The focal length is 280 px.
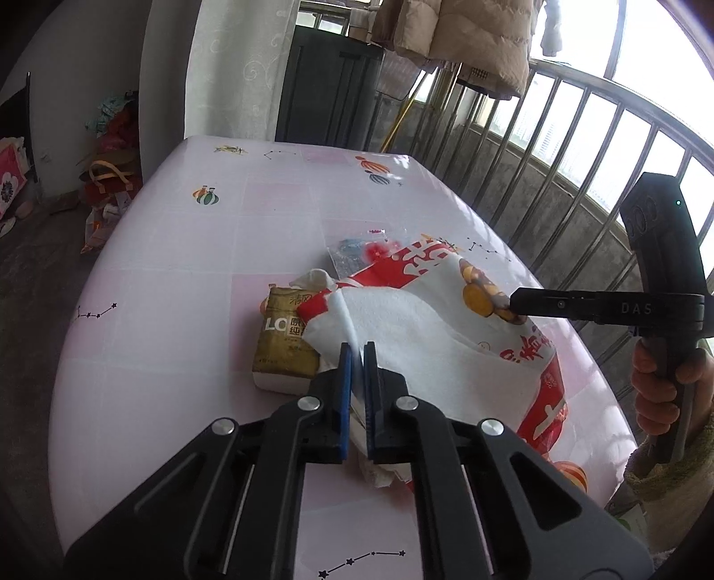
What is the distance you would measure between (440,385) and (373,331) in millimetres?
48

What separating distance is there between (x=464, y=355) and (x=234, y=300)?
179 mm

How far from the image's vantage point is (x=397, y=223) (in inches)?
14.59

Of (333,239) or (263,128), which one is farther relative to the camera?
(263,128)

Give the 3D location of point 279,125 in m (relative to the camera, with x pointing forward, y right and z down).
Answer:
(0.803, -0.271, -0.548)

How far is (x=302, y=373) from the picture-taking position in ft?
0.496

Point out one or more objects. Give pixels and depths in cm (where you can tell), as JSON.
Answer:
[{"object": "red-and-white printed bag", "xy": [446, 321], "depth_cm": 17.4}, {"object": "clear wrapper", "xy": [357, 250]}, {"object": "tan tissue pack", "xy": [284, 353], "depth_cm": 15.7}, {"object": "dark cabinet", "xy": [330, 89], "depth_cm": 75.4}, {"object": "pink-and-white table", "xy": [201, 268], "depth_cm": 22.4}, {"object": "crumpled tissue", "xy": [315, 278], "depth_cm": 20.7}]

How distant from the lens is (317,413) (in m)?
0.072

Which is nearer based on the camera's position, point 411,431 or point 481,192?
point 411,431

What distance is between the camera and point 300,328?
172mm

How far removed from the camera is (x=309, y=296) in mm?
192

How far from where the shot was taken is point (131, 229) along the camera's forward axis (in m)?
0.230

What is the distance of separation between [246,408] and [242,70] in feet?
2.644

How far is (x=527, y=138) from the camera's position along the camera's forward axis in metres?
0.875

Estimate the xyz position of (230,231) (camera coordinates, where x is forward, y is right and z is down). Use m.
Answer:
(0.272, -0.139, -0.059)

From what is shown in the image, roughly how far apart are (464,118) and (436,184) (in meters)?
1.086

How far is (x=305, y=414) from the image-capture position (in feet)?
0.232

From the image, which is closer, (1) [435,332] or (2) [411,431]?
(2) [411,431]
